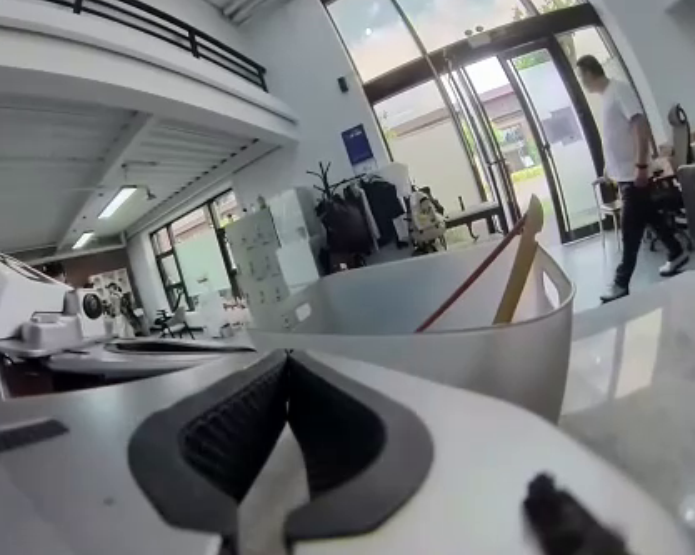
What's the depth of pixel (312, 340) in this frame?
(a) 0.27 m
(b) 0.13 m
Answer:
a
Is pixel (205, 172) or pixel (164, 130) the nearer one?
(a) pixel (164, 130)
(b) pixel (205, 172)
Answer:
a
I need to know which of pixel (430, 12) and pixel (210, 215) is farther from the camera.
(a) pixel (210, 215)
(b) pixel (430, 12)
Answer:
a
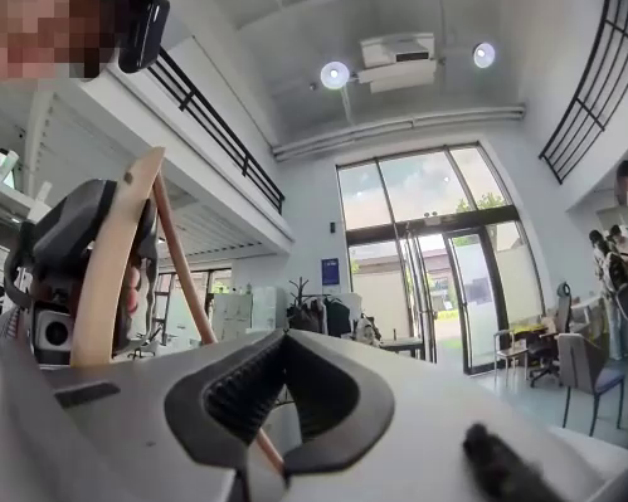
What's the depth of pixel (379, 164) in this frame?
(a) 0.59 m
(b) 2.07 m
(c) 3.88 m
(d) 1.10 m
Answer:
c
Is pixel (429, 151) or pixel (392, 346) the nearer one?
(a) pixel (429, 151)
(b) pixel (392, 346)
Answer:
b
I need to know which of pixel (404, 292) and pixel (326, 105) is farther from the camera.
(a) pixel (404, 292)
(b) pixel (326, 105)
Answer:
b
